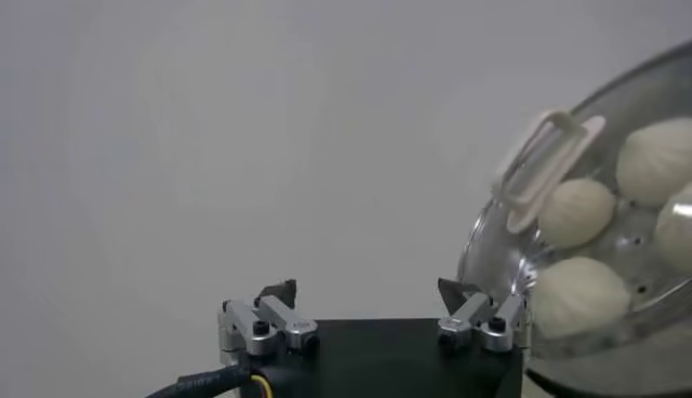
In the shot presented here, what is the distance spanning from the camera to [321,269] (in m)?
0.596

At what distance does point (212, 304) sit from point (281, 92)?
1.205ft

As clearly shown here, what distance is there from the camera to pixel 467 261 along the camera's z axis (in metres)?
0.414

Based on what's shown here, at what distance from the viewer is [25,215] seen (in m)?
0.573

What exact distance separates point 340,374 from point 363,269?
1.533 feet

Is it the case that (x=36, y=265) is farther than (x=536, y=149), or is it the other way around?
(x=36, y=265)

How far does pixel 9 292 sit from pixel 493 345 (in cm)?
75.1

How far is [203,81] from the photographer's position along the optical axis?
1.888 feet

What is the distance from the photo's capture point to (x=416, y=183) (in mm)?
596

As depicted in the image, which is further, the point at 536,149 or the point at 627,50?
the point at 627,50

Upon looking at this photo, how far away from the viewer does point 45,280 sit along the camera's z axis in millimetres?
579

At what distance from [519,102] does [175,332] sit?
0.692 m

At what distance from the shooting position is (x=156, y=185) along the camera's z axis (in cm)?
57.8

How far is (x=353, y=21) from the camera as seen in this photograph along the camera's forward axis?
58.1 centimetres

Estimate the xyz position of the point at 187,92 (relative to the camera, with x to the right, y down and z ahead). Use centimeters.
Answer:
(-25.7, -18.2, 57.5)

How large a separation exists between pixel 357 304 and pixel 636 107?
452 mm

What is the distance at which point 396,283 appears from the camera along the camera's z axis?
60.4 centimetres

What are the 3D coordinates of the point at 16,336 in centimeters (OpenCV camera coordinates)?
(-54.0, 21.6, 58.1)

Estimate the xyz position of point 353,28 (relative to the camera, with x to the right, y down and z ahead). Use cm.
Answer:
(1.1, -28.8, 58.2)

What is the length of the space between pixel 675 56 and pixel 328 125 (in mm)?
419

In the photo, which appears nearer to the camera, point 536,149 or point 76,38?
point 536,149
